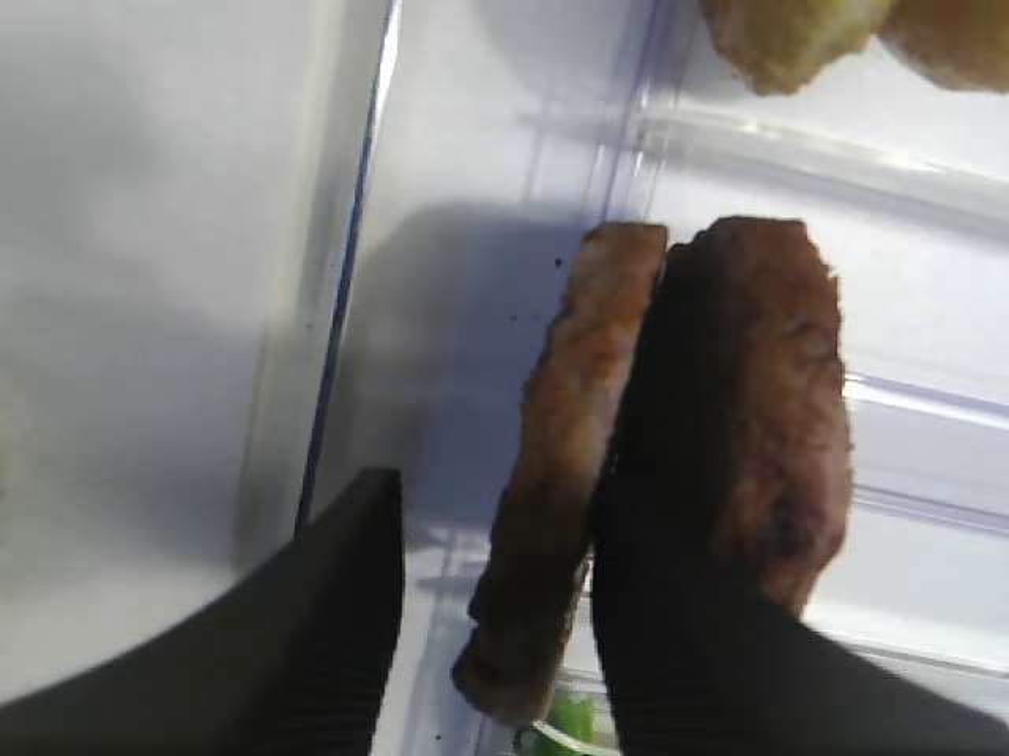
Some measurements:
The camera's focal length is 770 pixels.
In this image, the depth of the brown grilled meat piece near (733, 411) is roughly eleven centimetres.
